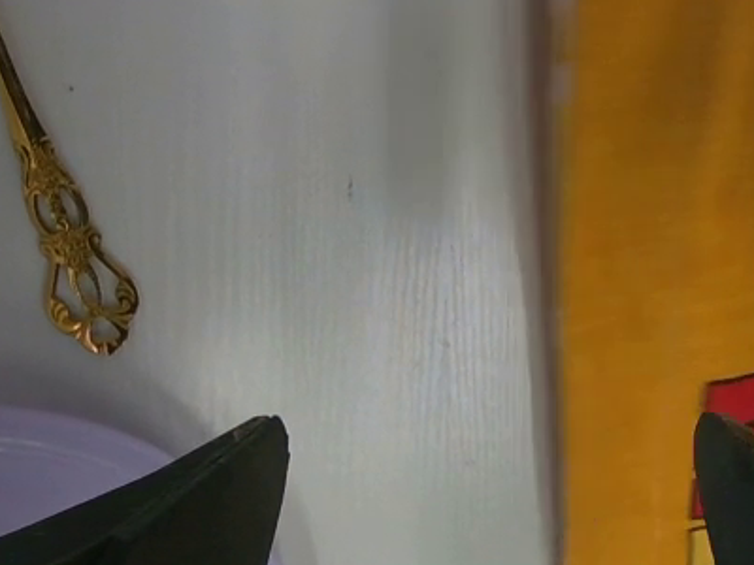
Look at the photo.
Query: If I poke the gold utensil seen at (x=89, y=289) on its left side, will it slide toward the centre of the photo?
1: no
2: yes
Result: 2
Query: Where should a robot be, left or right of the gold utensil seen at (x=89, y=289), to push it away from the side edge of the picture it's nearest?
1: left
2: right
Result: 1
